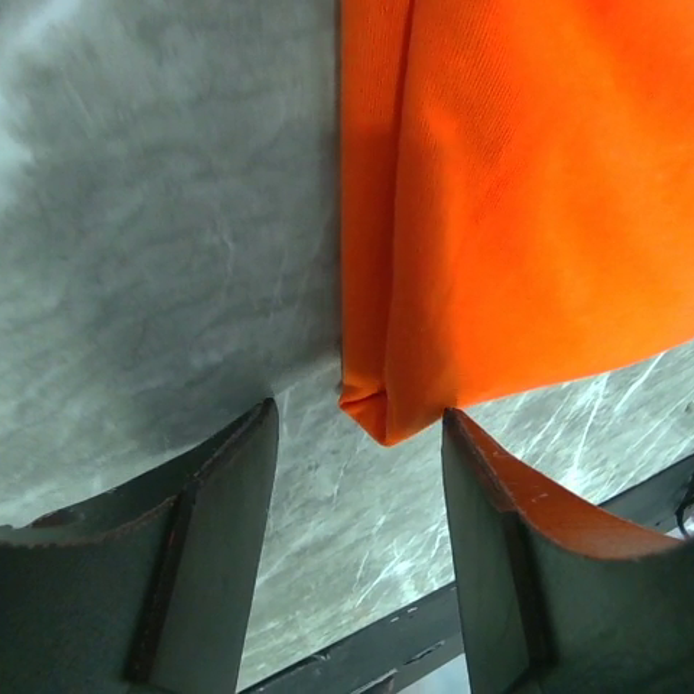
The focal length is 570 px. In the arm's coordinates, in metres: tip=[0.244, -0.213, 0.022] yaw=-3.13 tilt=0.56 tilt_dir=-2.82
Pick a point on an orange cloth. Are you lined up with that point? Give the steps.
Orange cloth: at (577, 177)
Where the gripper would land: (339, 392)
Error right in the picture: about 0.062 m
Error up in the picture: about 0.053 m
Picture right, in the arm's axes = (cos(yaw), sin(yaw)) = (cos(-3.13), sin(-3.13)) = (-1.000, -0.012)
Picture up, in the arm's axes = (-sin(yaw), cos(yaw)) = (0.012, -1.000)
Move = error right * picture right + error up * picture up = 0.062 * (-1.000, -0.012) + 0.053 * (0.012, -1.000) = (-0.061, -0.054) m
New position = tip + move = (0.244, -0.213) + (-0.061, -0.054) = (0.183, -0.267) m
Length of the move = sqrt((-0.061)^2 + (-0.054)^2) = 0.081 m
Lined up (within 0.02 m)? 0.081 >= 0.02, so no
